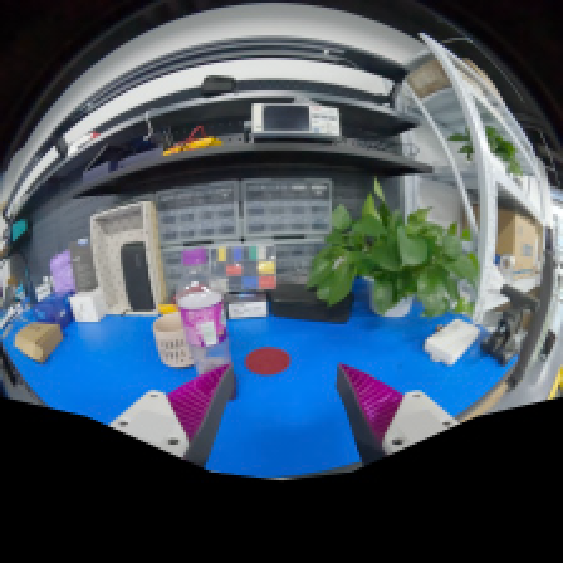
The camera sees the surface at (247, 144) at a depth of 45.4cm.
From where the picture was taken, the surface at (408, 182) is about 78.8cm away.
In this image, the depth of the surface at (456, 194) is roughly 81.3cm.
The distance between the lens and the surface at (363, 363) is 38.6cm.
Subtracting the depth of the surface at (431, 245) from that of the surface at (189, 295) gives -10.4cm.
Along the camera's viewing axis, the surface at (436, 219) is 86.7cm out.
